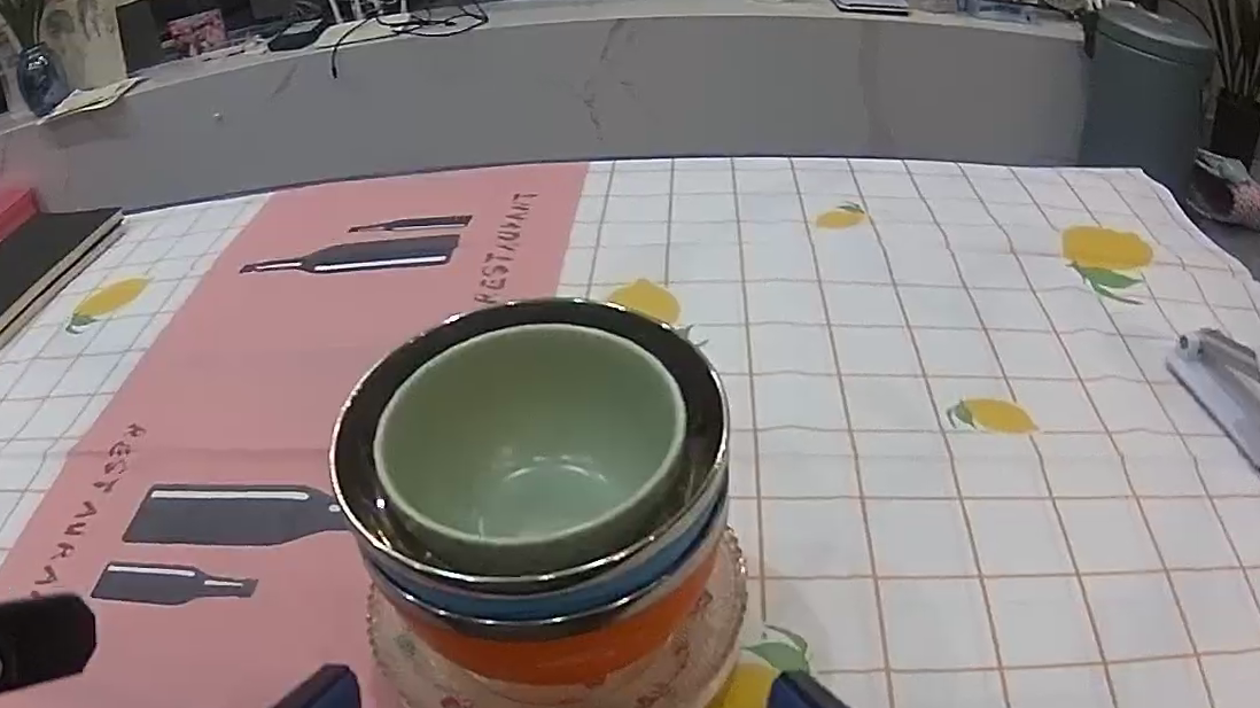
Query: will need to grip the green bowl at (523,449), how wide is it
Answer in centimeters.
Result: 9.8
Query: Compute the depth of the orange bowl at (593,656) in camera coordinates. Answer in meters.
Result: 0.267
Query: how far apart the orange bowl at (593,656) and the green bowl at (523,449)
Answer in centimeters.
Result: 8.1
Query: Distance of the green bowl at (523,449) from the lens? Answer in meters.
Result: 0.307
